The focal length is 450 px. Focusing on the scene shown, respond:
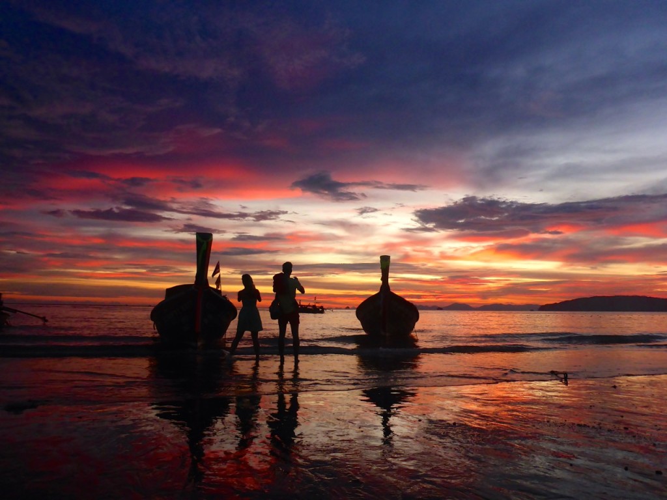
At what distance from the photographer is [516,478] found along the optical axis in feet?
12.3

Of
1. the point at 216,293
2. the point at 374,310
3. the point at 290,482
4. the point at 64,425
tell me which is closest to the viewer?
the point at 290,482

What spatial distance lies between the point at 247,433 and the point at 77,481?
1.89 meters

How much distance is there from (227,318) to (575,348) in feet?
54.5

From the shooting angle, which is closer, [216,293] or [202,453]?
[202,453]

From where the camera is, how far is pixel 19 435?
15.4 ft

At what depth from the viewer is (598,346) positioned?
77.4 feet

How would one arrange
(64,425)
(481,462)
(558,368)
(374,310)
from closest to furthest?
(481,462)
(64,425)
(558,368)
(374,310)

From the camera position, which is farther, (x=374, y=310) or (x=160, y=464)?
(x=374, y=310)

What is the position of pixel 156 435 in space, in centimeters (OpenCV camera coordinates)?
(-192, 202, 484)

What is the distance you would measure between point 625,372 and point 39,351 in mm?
17304

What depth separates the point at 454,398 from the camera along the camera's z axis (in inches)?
303

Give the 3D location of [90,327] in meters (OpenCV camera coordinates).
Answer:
(-19.11, 6.06, 34.97)

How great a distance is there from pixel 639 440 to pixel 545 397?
291 centimetres

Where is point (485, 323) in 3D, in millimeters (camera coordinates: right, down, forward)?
(22266, 10728, 65188)

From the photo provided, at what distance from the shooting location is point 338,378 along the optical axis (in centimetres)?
989

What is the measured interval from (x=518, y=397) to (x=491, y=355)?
10.1 meters

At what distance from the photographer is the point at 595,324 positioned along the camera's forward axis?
64250 mm

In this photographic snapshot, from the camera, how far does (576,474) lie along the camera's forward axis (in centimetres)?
390

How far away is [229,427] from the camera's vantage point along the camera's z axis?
5301 millimetres

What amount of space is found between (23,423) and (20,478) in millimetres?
2125

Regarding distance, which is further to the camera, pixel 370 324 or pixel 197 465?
pixel 370 324

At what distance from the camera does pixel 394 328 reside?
86.2 ft
